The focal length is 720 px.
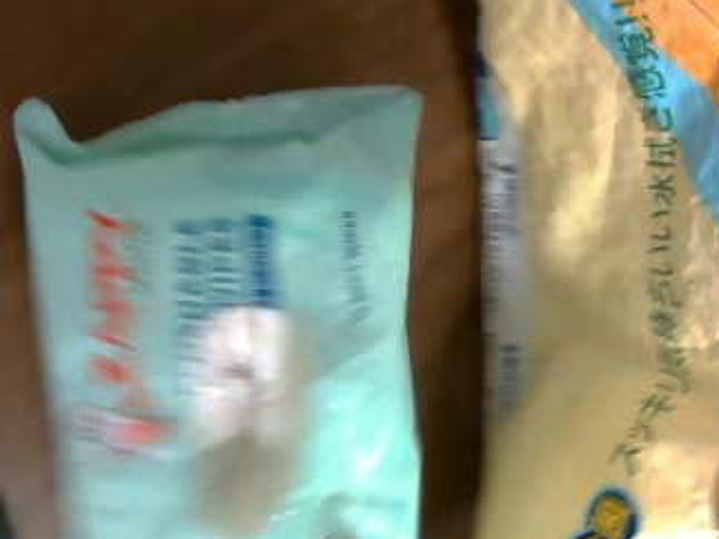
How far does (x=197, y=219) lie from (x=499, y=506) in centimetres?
10.3

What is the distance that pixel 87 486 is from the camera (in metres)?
0.139

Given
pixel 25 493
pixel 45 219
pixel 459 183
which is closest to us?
pixel 45 219

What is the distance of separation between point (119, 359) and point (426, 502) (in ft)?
0.298

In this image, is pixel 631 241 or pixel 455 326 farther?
pixel 455 326

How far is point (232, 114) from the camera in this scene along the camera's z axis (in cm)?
14.7

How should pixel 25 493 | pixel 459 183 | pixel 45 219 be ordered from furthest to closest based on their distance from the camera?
pixel 459 183 > pixel 25 493 > pixel 45 219

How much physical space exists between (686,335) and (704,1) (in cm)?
6.4

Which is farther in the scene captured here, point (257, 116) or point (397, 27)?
point (397, 27)

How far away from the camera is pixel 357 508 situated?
156 mm

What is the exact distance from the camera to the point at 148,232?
135 millimetres

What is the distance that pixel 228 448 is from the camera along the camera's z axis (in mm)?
143

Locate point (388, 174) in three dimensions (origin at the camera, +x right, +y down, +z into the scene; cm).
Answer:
(0.6, -2.0, 15.1)

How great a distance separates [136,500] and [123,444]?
0.012 metres

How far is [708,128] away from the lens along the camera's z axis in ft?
0.443

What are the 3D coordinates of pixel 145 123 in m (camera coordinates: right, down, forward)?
(-0.043, -0.030, 0.146)

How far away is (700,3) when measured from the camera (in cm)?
13.0

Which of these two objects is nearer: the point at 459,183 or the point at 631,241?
the point at 631,241

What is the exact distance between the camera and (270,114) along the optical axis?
148 millimetres

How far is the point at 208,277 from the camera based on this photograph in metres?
0.137

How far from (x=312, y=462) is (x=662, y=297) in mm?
80

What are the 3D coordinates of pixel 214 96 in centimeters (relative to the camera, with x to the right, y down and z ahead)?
(-3.2, -3.8, 16.0)

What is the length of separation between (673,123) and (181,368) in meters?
0.105
